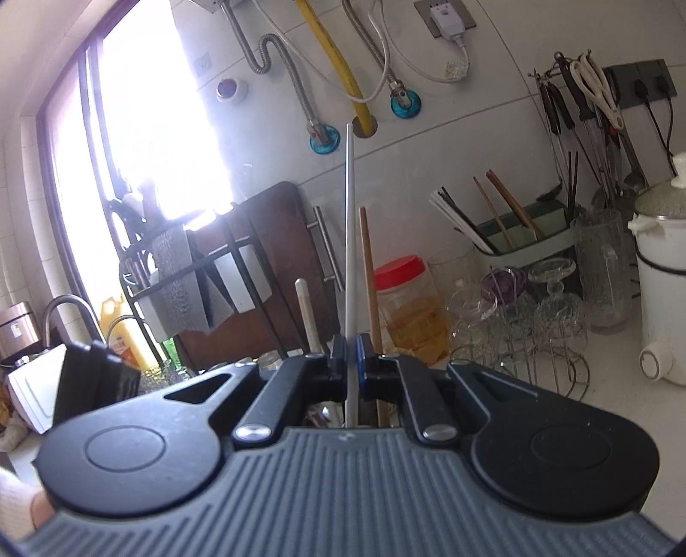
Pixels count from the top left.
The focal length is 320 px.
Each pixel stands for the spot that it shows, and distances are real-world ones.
What's the straight distance from the spot at pixel <491, 217> over to the spot at pixel <476, 310>?
about 231 mm
Determine whether the spot at pixel <191, 211> is positioned farther from the camera than the spot at pixel <530, 306>. Return a boolean.
true
Now find how far the spot at pixel <135, 279> is from the spot at pixel <572, 367>.
about 705 mm
Work out how far the spot at pixel <135, 279> is from the camera's viewpoint.
about 498 mm
Quick one: depth of the spot at pixel <572, 367>?
about 292 mm
Camera distance of the spot at pixel <476, 310>?
about 323 mm
